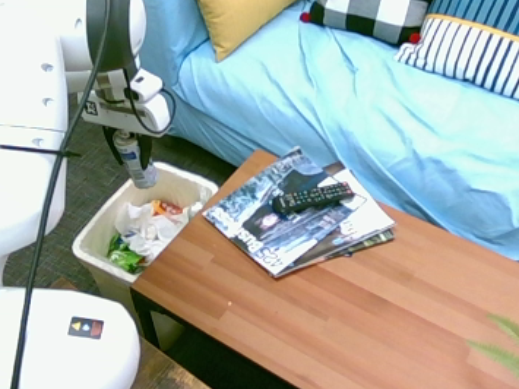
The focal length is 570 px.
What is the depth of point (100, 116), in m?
1.14
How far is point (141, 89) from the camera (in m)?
1.04
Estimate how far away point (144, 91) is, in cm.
104.4
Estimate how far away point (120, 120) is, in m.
1.12
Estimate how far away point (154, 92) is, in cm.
106.2
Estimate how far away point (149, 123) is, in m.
1.09
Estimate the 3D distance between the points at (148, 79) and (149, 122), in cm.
7.9
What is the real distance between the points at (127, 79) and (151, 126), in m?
0.15
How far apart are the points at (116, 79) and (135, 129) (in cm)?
17.9
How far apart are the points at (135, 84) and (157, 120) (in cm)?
7.8
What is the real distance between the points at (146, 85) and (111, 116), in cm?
11.5
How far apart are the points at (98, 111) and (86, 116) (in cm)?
3.8
